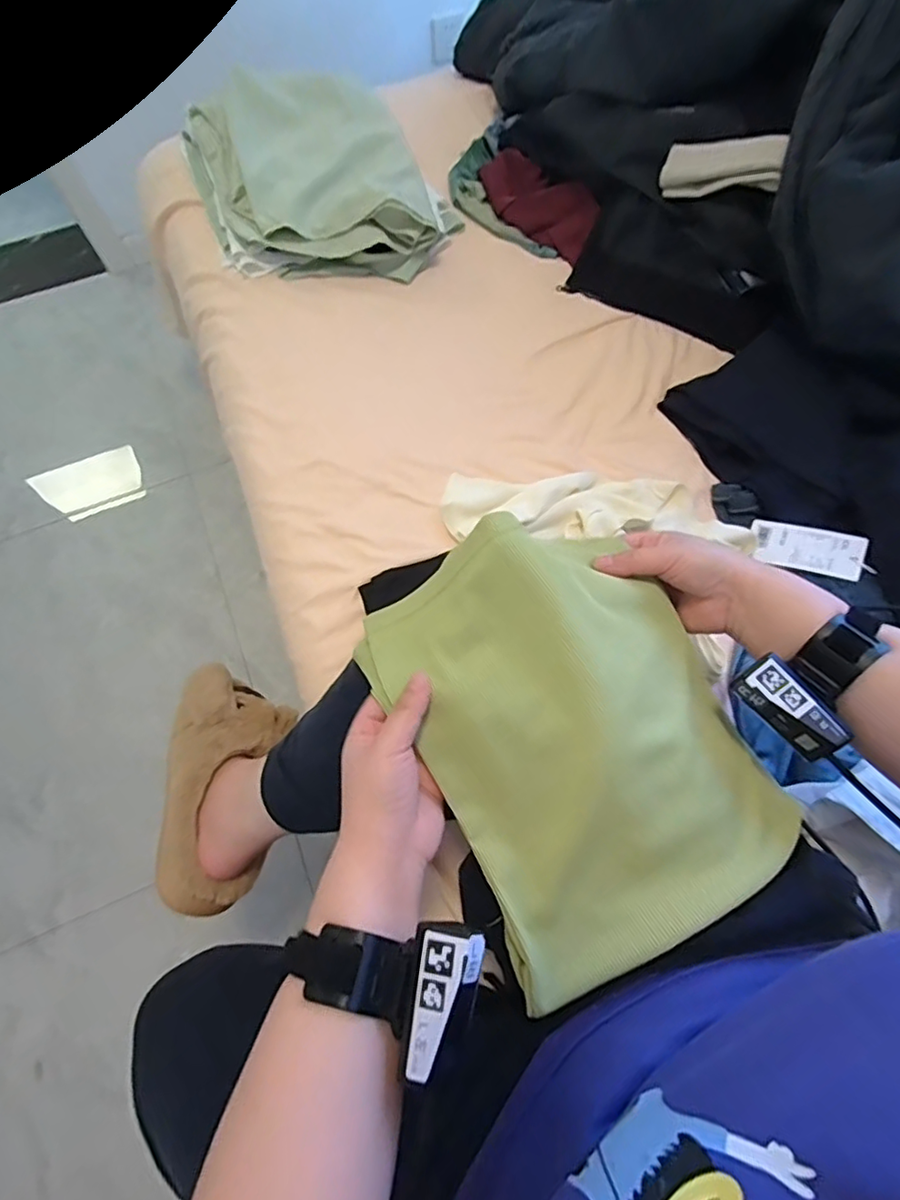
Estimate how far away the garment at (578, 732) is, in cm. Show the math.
Endpoints: (448, 553), (684, 943)
True size ≈ 30.9 cm
Size in pixels = √((684 - 448)² + (943 - 553)²) = 456 px
Focal length ≈ 560 px
Depth = focal length × true size / size in pixels = 560 × 30.9 / 456 = 37.9 cm
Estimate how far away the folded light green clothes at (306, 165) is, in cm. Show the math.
Endpoints: (208, 218), (461, 218)
True size ≈ 37.8 cm
Size in pixels = 461 - 208 = 253 px
Depth = focal length × true size / size in pixels = 560 × 37.8 / 253 = 83.7 cm
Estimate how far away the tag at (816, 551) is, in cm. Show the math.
Endpoints: (751, 532), (866, 553)
True size ≈ 12.8 cm
Size in pixels = √((866 - 751)² + (553 - 532)²) = 117 px
Depth = focal length × true size / size in pixels = 560 × 12.8 / 117 = 61.3 cm
